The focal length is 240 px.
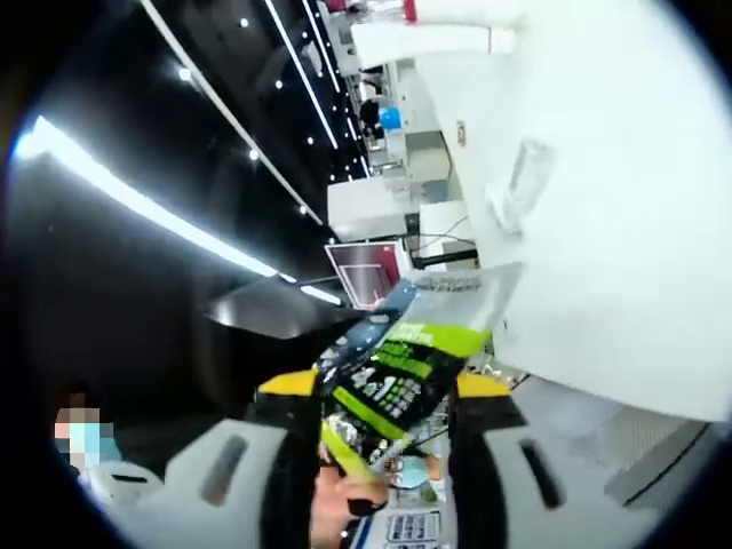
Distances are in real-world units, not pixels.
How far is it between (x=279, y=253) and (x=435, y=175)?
9.117 ft

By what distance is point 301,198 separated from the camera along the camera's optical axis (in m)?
3.845

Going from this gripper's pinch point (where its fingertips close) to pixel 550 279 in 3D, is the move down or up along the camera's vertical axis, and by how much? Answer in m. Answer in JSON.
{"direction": "up", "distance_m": 0.041}

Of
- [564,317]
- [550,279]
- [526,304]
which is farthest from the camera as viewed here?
[526,304]

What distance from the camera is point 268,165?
281.9 centimetres

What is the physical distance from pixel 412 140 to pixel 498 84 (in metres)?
3.900

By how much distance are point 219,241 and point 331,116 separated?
470.2 centimetres

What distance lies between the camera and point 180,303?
1.594 meters

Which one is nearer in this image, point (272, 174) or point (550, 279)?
point (550, 279)

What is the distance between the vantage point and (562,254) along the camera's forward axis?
205 millimetres

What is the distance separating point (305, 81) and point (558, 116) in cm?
551.9

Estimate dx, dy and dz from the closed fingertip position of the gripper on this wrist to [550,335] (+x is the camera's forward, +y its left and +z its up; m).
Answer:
(0.112, -0.200, -0.030)

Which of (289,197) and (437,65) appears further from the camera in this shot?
(289,197)

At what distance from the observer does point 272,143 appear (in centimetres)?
306.1

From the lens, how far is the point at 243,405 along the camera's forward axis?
1.993 m

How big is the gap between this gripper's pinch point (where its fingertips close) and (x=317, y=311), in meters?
0.796

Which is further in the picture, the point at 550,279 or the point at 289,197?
the point at 289,197

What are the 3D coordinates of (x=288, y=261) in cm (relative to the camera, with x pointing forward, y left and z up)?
(345.8, 142.5, 9.6)

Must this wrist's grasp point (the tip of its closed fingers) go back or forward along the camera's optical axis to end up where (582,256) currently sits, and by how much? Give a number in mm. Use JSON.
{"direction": "forward", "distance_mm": 41}

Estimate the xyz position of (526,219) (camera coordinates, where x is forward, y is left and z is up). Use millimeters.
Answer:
(278, -195, 66)

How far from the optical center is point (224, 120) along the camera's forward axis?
2024 millimetres

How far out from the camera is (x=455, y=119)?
0.491 metres

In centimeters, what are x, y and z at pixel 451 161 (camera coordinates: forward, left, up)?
(354.2, -111.9, 172.7)

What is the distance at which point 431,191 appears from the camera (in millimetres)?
4191

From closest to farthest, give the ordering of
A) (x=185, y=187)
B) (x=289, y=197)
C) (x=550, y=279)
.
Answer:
(x=550, y=279) < (x=185, y=187) < (x=289, y=197)

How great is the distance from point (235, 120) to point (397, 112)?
2045 millimetres

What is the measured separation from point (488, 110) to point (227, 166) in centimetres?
297.9
